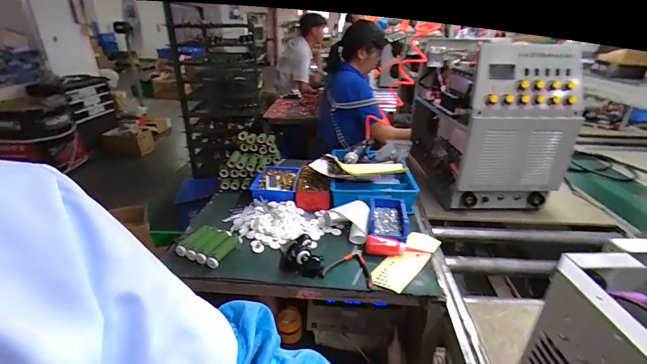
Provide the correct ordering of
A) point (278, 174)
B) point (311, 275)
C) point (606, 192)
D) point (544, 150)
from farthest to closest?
1. point (606, 192)
2. point (278, 174)
3. point (544, 150)
4. point (311, 275)

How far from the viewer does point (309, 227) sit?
96.0 centimetres

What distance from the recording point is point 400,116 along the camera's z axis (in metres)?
2.021

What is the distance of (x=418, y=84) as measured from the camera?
1528 millimetres

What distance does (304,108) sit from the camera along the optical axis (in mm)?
2322

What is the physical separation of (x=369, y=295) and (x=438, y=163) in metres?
0.795

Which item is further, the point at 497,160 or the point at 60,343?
the point at 497,160

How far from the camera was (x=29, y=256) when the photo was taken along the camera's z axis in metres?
0.145

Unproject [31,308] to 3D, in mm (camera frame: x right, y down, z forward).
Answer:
(-125, 54, 138)

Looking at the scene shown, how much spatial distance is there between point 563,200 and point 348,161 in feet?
2.596

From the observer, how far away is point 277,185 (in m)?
1.140

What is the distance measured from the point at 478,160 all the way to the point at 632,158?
133.1 centimetres

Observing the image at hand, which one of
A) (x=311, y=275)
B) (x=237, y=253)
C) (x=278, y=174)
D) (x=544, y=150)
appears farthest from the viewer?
(x=278, y=174)

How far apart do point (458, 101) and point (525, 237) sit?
19.65 inches

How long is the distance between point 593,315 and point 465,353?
33.2cm

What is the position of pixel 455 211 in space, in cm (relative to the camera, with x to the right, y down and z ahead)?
(44.4, 9.9, 108.4)

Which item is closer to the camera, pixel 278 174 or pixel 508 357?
pixel 508 357

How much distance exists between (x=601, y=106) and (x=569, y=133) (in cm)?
165.2

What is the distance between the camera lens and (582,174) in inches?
56.68

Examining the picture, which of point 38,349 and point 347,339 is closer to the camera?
point 38,349

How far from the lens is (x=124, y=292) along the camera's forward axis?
0.180 metres

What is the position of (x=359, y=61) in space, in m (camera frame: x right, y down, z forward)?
(0.192, -0.641, 1.711)

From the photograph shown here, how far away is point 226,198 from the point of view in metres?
1.151
